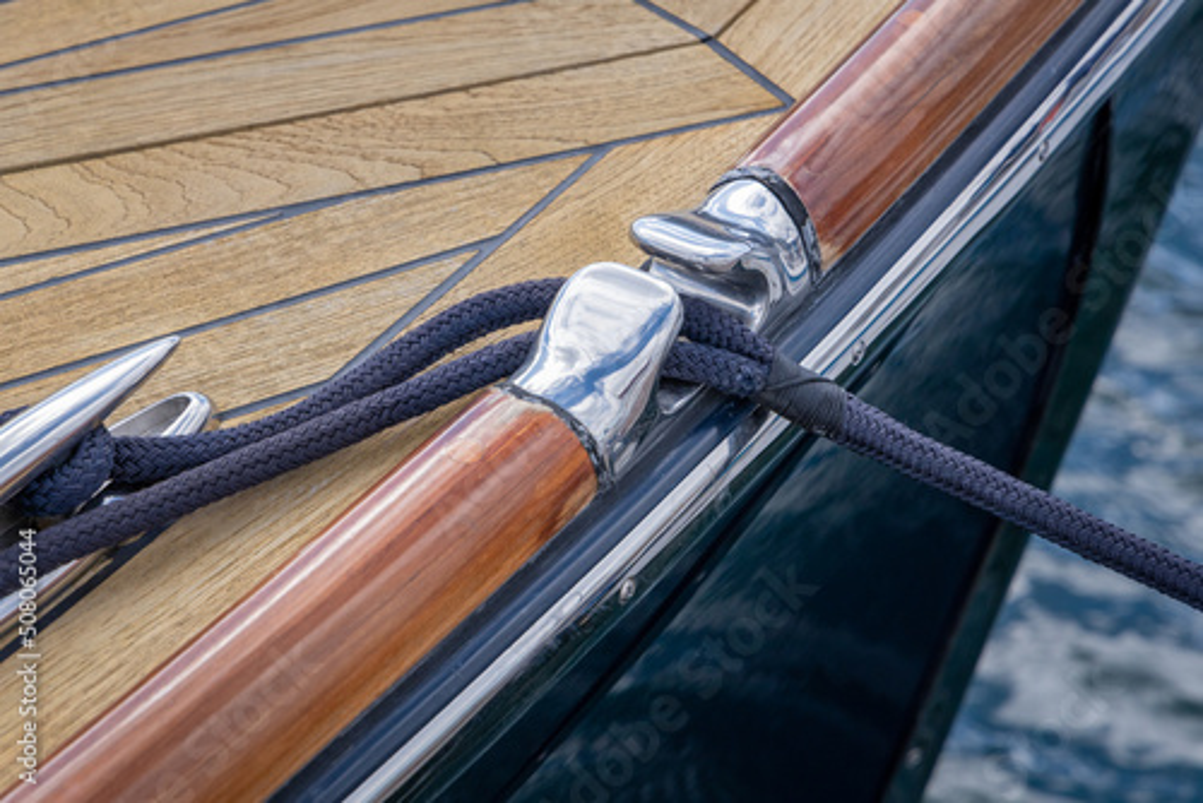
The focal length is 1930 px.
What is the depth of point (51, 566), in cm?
85.9
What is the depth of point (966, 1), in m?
1.03
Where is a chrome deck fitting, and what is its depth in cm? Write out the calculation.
Position in the image: (605, 357)
Endpoints: (600, 477), (624, 265)
Apparent size = √((624 − 600)² + (477 − 265)²) = 213 px
Actual size ≈ 9.5 cm
Distance from the camera = focal length × actual size / apparent size = 1930 × 9.5 / 213 = 86.1 cm
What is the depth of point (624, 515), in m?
0.89
